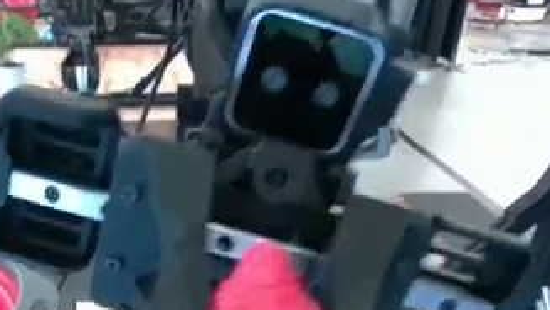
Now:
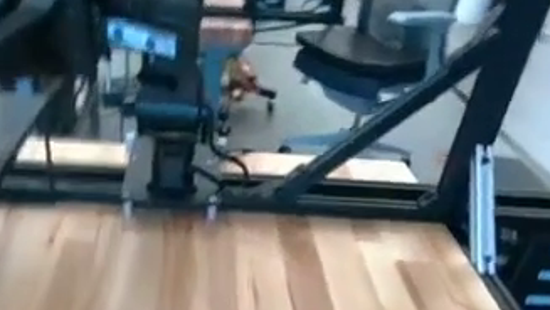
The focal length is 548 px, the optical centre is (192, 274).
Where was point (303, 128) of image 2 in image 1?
hidden
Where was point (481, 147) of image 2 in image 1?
[548, 288]
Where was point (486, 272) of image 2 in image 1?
out of view
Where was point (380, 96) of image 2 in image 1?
hidden
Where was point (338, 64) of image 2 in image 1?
hidden
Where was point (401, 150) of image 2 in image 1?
hidden
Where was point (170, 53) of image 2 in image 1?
out of view
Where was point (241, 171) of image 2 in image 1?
out of view
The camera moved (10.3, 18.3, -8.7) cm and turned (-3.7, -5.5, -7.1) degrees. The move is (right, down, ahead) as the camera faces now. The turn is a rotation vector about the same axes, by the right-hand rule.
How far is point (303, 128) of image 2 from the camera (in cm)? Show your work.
Same point in image 1: hidden, so can't triangulate
Depth by eye ≈ 311.4 cm
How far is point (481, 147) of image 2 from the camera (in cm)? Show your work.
Same point in image 1: (548, 288)
Lens distortion: small
With the camera's turn undone = (548, 288) rotated by (3.7, 5.5, 7.1) degrees = (624, 303)
Shift in y = 303 - 147 = 156 px
Pixels from centre = 303 - 274 = 29 px
Depth = (focal length × move down - pixels from centre × move ahead) / shift = (548 × 18.3 - 29 × (-8.7)) / 156 = (10028.4 - (-252.3)) / 156 = 10280.7 / 156 = 65.9 cm
